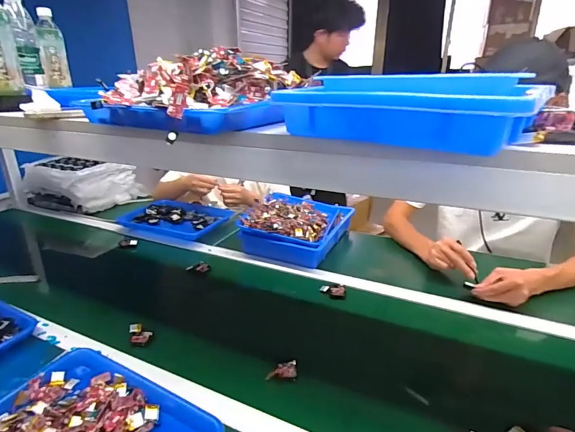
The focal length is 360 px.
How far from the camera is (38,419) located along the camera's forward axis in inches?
18.92

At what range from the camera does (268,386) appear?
1.889 feet

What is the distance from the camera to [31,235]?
133.7 cm

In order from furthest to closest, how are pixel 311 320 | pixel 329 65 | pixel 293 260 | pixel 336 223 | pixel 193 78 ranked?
pixel 329 65 → pixel 311 320 → pixel 336 223 → pixel 293 260 → pixel 193 78

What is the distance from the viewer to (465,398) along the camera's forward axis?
1.133 m

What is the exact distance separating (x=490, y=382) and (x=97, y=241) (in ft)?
4.607

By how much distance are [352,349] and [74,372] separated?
92.3 cm

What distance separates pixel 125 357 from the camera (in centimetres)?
70.2

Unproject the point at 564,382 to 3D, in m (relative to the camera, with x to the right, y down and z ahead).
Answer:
(0.746, 0.449, 1.011)

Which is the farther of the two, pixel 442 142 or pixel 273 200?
pixel 273 200

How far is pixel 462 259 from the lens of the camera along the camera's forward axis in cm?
83.0

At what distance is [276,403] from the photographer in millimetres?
550

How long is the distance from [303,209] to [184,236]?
37.3 cm

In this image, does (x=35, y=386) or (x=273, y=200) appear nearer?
(x=35, y=386)

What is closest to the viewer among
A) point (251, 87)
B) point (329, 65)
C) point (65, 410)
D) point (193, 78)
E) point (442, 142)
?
point (442, 142)

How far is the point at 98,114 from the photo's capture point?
43.0 centimetres

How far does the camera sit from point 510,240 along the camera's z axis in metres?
1.017

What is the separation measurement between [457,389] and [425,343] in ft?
0.504

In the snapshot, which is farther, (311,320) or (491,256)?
(311,320)

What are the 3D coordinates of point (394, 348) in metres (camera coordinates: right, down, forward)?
(0.361, 0.450, 1.242)

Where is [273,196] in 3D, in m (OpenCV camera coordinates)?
(-0.046, -0.065, 1.170)

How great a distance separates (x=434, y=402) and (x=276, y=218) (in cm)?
77.6

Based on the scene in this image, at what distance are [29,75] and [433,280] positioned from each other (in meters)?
1.015
